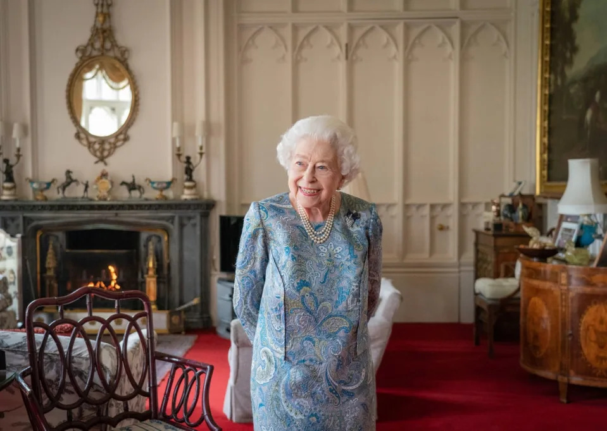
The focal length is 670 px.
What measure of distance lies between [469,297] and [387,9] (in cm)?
316

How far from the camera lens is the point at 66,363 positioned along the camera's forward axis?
252 cm

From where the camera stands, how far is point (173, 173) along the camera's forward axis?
22.4 ft

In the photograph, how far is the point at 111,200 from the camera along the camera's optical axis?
669 centimetres

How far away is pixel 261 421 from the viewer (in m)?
2.04

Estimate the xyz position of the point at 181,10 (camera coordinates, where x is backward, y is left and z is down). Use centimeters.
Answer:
(-681, 125, -210)

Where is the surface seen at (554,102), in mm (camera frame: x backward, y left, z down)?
(-5848, -2207, -998)

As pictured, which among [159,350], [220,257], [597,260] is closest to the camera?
[597,260]

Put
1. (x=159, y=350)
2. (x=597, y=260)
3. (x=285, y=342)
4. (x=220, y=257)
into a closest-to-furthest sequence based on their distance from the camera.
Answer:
(x=285, y=342), (x=597, y=260), (x=159, y=350), (x=220, y=257)

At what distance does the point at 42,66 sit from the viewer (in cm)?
681

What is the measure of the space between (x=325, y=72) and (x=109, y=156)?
241cm

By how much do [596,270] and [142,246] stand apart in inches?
172

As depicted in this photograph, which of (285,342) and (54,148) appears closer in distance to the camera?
(285,342)

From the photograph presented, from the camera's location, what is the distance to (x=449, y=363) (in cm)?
545

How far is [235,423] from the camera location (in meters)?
3.99

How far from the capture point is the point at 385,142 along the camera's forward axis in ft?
23.1

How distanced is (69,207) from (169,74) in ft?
5.50

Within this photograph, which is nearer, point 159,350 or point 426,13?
point 159,350

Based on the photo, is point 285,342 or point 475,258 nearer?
point 285,342

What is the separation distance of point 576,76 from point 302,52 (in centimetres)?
279

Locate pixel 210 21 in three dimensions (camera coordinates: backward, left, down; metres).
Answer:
(-6.78, 0.95, -1.98)

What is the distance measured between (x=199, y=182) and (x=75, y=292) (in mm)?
4354

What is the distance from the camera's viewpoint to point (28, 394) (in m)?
2.14
